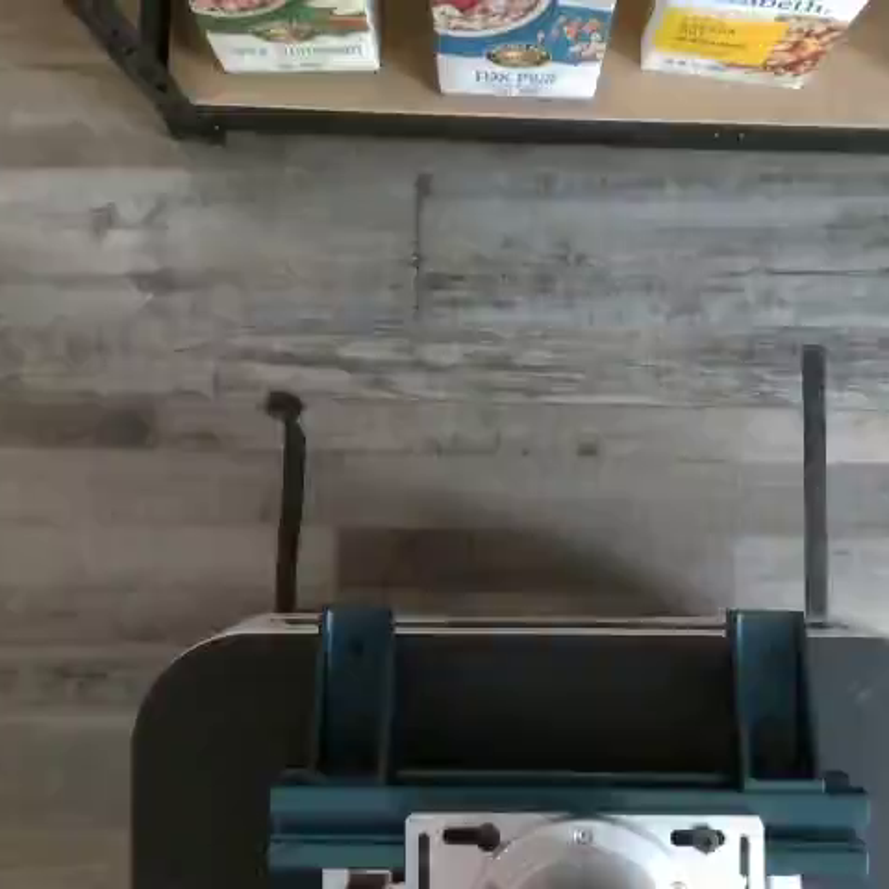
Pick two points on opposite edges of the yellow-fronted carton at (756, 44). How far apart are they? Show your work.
Physical size ≈ 14.0 cm
Edges: (643, 44), (834, 44)
Size in pixels = 834 − 643 = 191 px
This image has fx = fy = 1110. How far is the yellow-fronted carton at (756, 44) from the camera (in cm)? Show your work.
Depth = focal length × physical size ÷ size in pixels = 1110 × 14.0 ÷ 191 = 81.4 cm
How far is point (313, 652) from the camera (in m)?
0.659
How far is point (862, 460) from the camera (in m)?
0.976
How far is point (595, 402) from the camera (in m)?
0.983
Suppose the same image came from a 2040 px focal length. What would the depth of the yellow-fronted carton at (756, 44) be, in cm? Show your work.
Depth = focal length × physical size ÷ size in pixels = 2040 × 14.0 ÷ 191 = 149.5 cm
